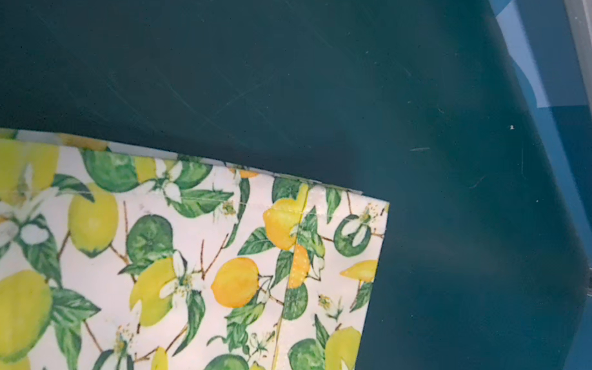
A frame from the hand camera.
### I want to know how far the point at 496,296 is from the camera. Tell me briefly.
Approximately 43.8 cm.

### Where along the depth axis is the point at 50,325, counting from the camera? Tell me briefly.
Roughly 12.3 cm.

### If I'm looking through this camera, how far away is the point at 286,203? Tell me briefly.
Depth: 19.5 cm.

